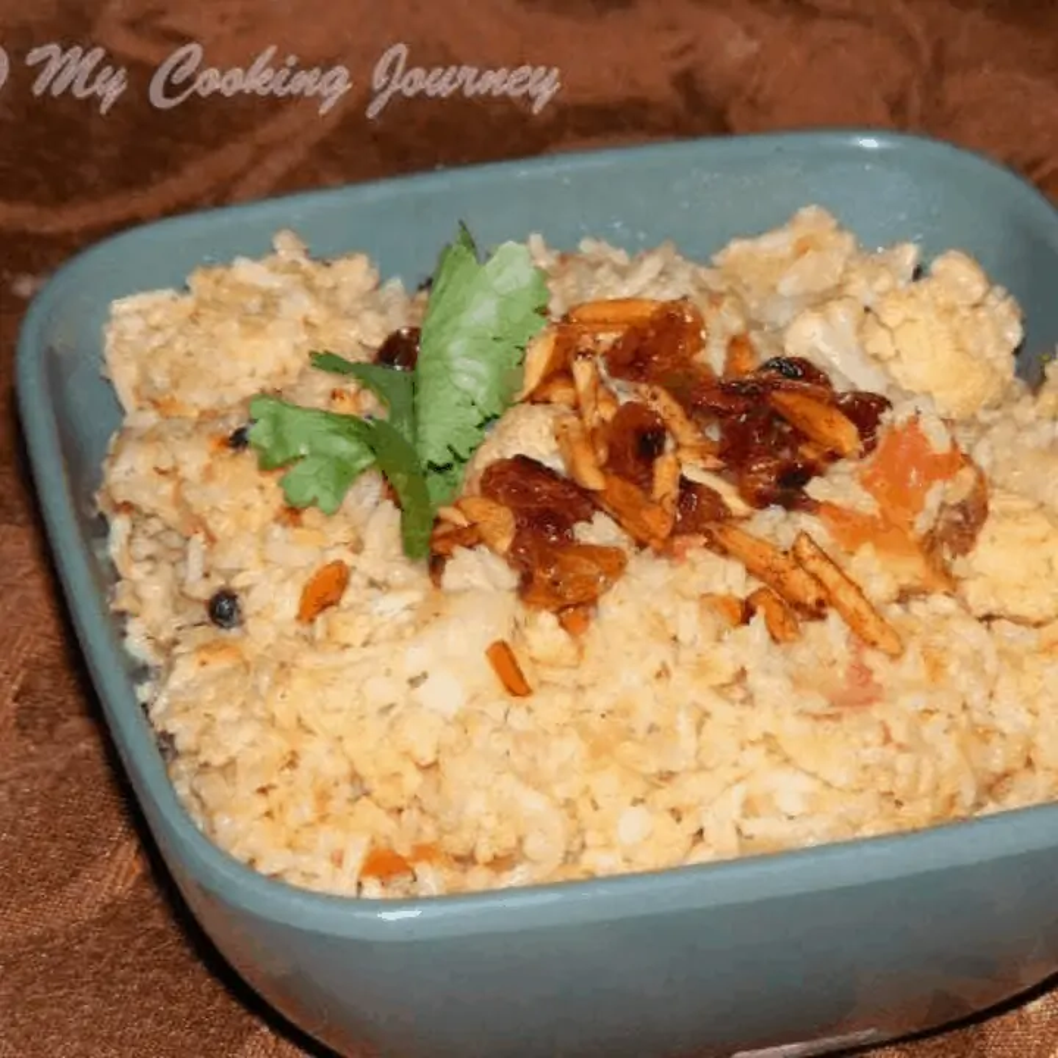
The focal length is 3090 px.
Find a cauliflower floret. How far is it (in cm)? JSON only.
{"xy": [948, 337], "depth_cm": 43.1}
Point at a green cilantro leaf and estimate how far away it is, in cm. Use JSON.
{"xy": [470, 351], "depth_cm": 41.5}
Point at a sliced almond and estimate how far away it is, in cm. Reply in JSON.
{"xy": [847, 597], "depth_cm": 38.9}
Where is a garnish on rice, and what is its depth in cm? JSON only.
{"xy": [416, 394], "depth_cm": 41.3}
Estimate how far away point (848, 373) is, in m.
0.42
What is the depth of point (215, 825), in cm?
37.9
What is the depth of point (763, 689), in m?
0.38
